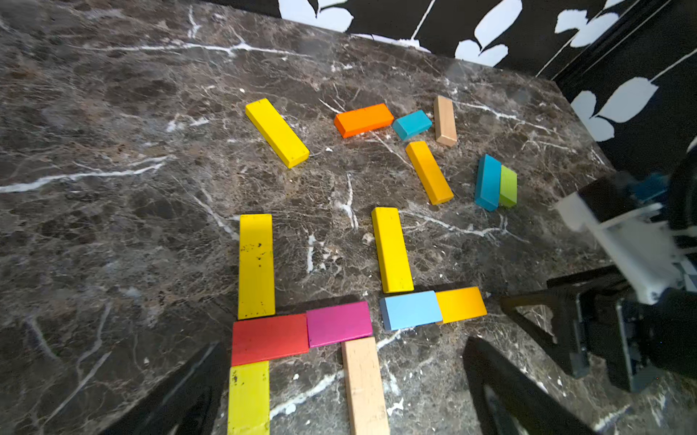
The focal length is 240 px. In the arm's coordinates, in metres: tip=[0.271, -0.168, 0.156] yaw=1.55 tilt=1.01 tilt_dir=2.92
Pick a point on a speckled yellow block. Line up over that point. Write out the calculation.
Speckled yellow block: pixel (250, 396)
Going straight down, the gripper lands at: (296, 354)
Gap right in the picture ≈ -0.031 m
Gap up in the picture ≈ -0.026 m
Picture right, in the arm's axes = (cos(yaw), sin(yaw)) = (cos(1.55), sin(1.55)) = (0.021, 1.000)
Picture up, in the arm's axes = (-sin(yaw), cos(yaw)) = (-1.000, 0.021)
Move = gap right × picture right + gap up × picture up = -0.031 × (0.021, 1.000) + (-0.026) × (-1.000, 0.021) = (0.025, -0.032) m
Goal = tip + move = (0.271, -0.168) + (0.025, -0.032) = (0.296, -0.200) m
Distance to move = √(0.025² + (-0.032)²) = 0.041 m
Lined up already (within 0.02 m)? 0.041 ≥ 0.02, so no
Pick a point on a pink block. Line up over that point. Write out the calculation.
Pink block: pixel (337, 323)
Going straight down, the gripper lands at: (296, 354)
Gap right in the picture ≈ 0.035 m
Gap up in the picture ≈ 0.023 m
Picture right, in the arm's axes = (cos(yaw), sin(yaw)) = (cos(1.55), sin(1.55)) = (0.021, 1.000)
Picture up, in the arm's axes = (-sin(yaw), cos(yaw)) = (-1.000, 0.021)
Move = gap right × picture right + gap up × picture up = 0.035 × (0.021, 1.000) + 0.023 × (-1.000, 0.021) = (-0.022, 0.035) m
Goal = tip + move = (0.271, -0.168) + (-0.022, 0.035) = (0.249, -0.133) m
Distance to move = √((-0.022)² + 0.035²) = 0.041 m
Lined up already (within 0.02 m)? 0.041 ≥ 0.02, so no
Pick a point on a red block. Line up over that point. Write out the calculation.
Red block: pixel (267, 339)
Going straight down, the gripper lands at: (296, 354)
Gap right in the picture ≈ -0.025 m
Gap up in the picture ≈ 0.010 m
Picture right, in the arm's axes = (cos(yaw), sin(yaw)) = (cos(1.55), sin(1.55)) = (0.021, 1.000)
Picture up, in the arm's axes = (-sin(yaw), cos(yaw)) = (-1.000, 0.021)
Move = gap right × picture right + gap up × picture up = -0.025 × (0.021, 1.000) + 0.010 × (-1.000, 0.021) = (-0.011, -0.025) m
Goal = tip + move = (0.271, -0.168) + (-0.011, -0.025) = (0.260, -0.193) m
Distance to move = √((-0.011)² + (-0.025)²) = 0.027 m
Lined up already (within 0.02 m)? 0.027 ≥ 0.02, so no
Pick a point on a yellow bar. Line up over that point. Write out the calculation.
Yellow bar: pixel (281, 138)
Going straight down, the gripper lands at: (296, 354)
Gap right in the picture ≈ -0.036 m
Gap up in the picture ≈ 0.212 m
Picture right, in the arm's axes = (cos(yaw), sin(yaw)) = (cos(1.55), sin(1.55)) = (0.021, 1.000)
Picture up, in the arm's axes = (-sin(yaw), cos(yaw)) = (-1.000, 0.021)
Move = gap right × picture right + gap up × picture up = -0.036 × (0.021, 1.000) + 0.212 × (-1.000, 0.021) = (-0.213, -0.032) m
Goal = tip + move = (0.271, -0.168) + (-0.213, -0.032) = (0.058, -0.200) m
Distance to move = √((-0.213)² + (-0.032)²) = 0.215 m
Lined up already (within 0.02 m)? 0.215 ≥ 0.02, so no
